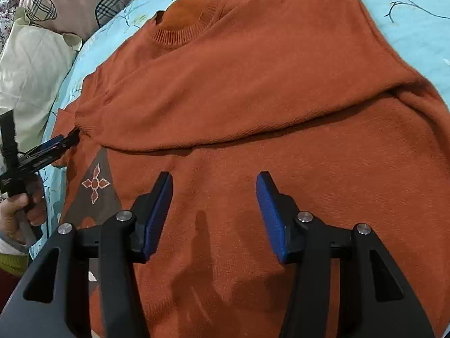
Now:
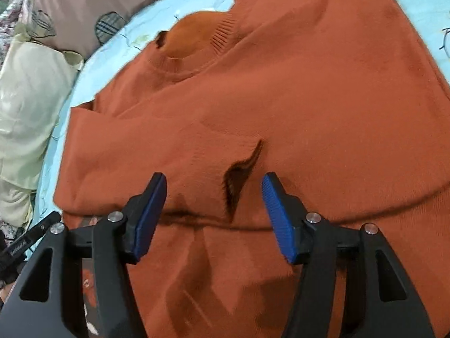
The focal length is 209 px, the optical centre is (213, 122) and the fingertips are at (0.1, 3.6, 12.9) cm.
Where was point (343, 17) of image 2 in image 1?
out of view
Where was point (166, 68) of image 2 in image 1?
[163, 39]
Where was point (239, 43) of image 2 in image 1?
[222, 18]
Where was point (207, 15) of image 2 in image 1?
out of view
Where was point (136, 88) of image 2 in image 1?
[137, 57]
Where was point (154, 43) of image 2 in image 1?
[153, 21]
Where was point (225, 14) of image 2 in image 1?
out of view
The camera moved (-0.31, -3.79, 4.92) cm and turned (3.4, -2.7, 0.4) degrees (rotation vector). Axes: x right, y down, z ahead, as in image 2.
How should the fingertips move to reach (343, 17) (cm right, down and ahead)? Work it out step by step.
Match in image 1: out of view, so can't triangulate
Depth: about 13.1 cm
Right of the camera: about 10.7 cm
Down from the camera: about -8.7 cm
From the fingertips = (right, down, depth) - fingertips = (10.7, -8.7, 13.1) - (0.1, 3.6, 12.9) = (10.6, -12.3, 0.2) cm
Between the fingers? no
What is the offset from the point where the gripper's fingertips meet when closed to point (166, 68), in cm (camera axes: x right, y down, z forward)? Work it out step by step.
Match in image 1: (163, 39)
Lens distortion: too large to triangulate
Depth: about 25.2 cm
Right of the camera: about -6.0 cm
Down from the camera: about -6.9 cm
From the fingertips = (right, down, depth) - fingertips = (-6.0, -6.9, 25.2) - (0.1, 3.6, 12.9) = (-6.1, -10.5, 12.3) cm
Between the fingers? no
